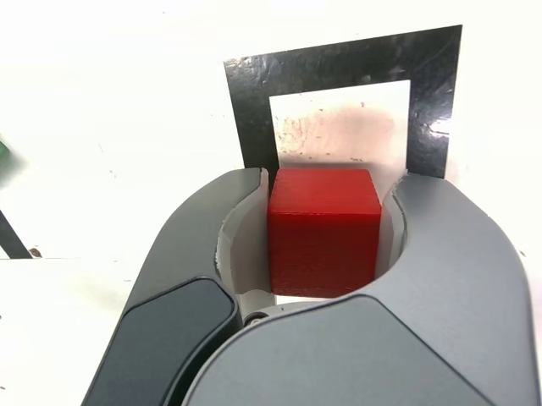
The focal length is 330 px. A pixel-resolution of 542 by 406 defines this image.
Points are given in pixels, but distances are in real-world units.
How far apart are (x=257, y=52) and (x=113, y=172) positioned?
0.105 metres

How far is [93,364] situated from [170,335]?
0.298m

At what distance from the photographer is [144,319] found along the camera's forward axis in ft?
0.221

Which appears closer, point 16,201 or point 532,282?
point 532,282

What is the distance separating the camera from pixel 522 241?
169 millimetres

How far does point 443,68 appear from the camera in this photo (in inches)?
5.33

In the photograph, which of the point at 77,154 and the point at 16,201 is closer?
the point at 77,154

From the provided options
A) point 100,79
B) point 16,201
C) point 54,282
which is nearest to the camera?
point 100,79

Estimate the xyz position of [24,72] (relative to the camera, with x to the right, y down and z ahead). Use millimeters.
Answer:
(-122, -66, 164)

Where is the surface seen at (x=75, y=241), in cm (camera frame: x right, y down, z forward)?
(-12.9, 2.5, 21.9)

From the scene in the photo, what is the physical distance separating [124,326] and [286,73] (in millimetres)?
120

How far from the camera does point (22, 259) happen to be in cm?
23.7

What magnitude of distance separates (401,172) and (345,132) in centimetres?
3.5

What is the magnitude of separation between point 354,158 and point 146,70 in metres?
0.107

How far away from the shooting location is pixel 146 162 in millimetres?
180

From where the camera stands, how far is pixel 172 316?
0.067 meters

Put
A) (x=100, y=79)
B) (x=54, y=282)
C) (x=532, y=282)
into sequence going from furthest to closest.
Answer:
(x=54, y=282) → (x=532, y=282) → (x=100, y=79)

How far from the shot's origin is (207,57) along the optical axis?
14.7 cm

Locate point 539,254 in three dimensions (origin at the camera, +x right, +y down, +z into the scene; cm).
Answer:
(14.2, 2.7, 17.1)

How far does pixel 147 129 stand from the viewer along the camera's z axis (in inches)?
6.68

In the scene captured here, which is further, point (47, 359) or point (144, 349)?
point (47, 359)

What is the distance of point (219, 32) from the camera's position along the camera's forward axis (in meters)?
0.141

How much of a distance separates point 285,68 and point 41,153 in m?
0.147
